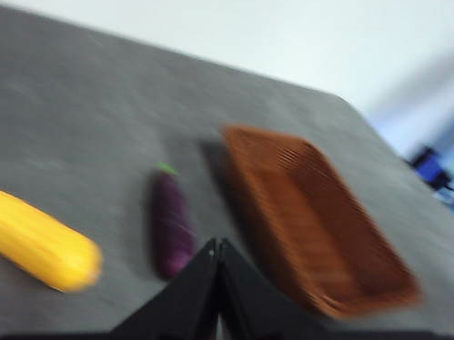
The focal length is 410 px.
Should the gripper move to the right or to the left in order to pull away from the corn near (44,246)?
Right.
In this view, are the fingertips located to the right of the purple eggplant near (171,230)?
Yes.
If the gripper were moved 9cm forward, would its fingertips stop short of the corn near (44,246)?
Yes.
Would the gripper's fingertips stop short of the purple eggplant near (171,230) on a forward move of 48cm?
No.
